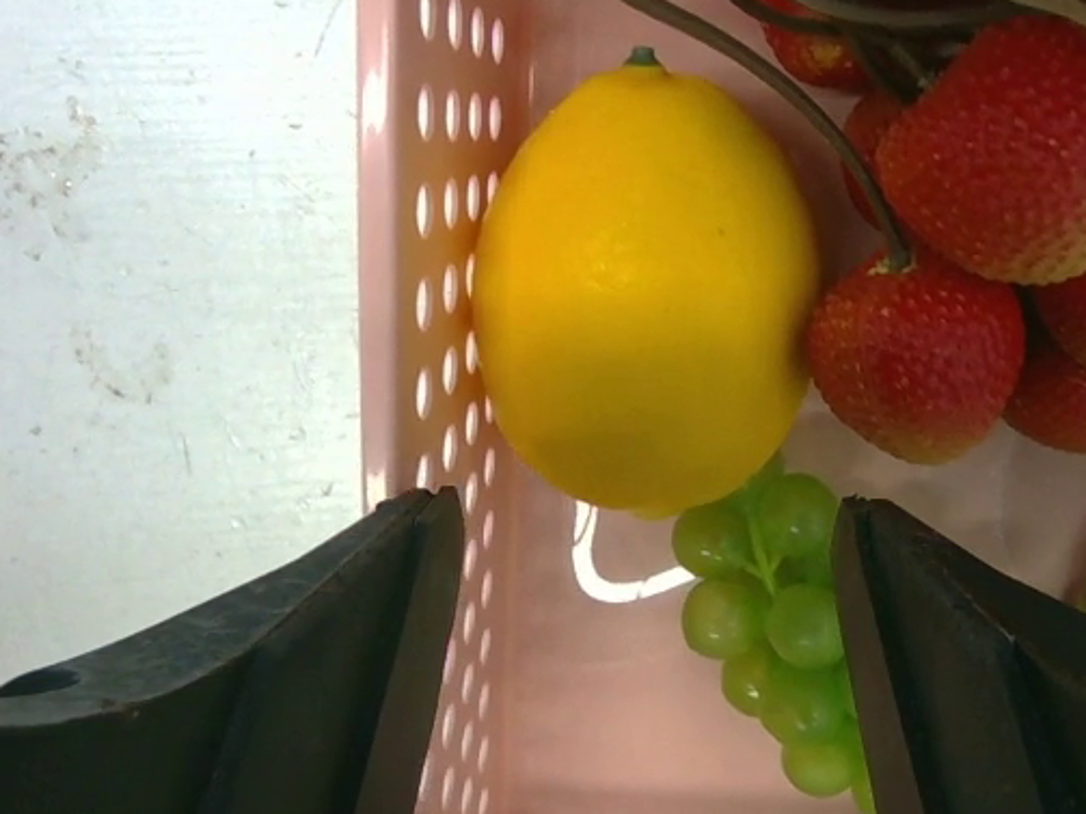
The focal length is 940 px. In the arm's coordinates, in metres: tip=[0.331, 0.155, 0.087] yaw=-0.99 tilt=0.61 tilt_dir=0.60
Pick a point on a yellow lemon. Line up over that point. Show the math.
Yellow lemon: at (640, 290)
Spot straight below the gripper: (647, 462)
Offset right in the picture ~ 0.000 m
Offset up in the picture ~ 0.032 m
Picture right, in the arm's axes = (cos(yaw), sin(yaw)) = (cos(-0.99), sin(-0.99)) = (0.549, -0.836)
Picture up, in the arm's axes = (-sin(yaw), cos(yaw)) = (0.836, 0.549)
Move = offset right * picture right + offset up * picture up = 0.000 * (0.549, -0.836) + 0.032 * (0.836, 0.549) = (0.027, 0.018) m
Goal = tip + move = (0.331, 0.155) + (0.027, 0.018) = (0.358, 0.173) m
Length of the move = sqrt(0.027**2 + 0.018**2) = 0.032 m
Lined up before moving (within 0.02 m)? 0.032 >= 0.02, so no
